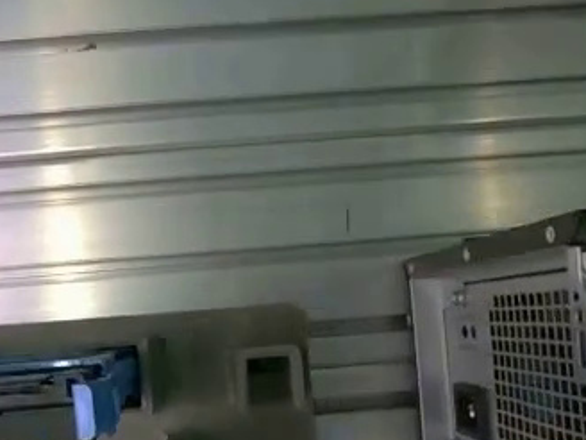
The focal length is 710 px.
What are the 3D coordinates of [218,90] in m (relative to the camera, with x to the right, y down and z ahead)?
(-0.040, -0.068, 0.380)

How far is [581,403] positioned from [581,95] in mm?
217

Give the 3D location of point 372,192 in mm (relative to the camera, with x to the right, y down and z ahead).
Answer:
(41, -14, 384)

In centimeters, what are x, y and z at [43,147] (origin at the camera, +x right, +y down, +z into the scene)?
(-13.0, -3.8, 36.2)

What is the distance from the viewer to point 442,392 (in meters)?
0.36

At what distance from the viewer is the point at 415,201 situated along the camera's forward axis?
0.39m

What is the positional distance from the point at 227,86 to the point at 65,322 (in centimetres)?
14.9

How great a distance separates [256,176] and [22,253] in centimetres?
12.8

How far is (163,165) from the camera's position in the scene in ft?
1.21

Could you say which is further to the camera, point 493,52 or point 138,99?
point 493,52

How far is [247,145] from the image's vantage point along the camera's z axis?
378mm

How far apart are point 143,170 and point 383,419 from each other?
179 mm

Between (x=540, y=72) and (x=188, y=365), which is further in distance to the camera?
(x=540, y=72)

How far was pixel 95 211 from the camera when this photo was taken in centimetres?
36.2

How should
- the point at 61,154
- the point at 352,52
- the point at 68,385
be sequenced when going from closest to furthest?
the point at 68,385, the point at 61,154, the point at 352,52

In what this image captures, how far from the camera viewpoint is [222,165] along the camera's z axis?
14.75 inches

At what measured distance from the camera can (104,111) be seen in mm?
370

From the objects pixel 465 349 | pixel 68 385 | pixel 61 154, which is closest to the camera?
pixel 68 385

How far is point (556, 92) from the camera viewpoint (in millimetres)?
406

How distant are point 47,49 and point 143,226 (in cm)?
10.7

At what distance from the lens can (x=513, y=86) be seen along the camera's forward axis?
0.40 metres

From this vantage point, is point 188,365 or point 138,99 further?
point 138,99

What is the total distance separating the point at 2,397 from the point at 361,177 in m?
0.23
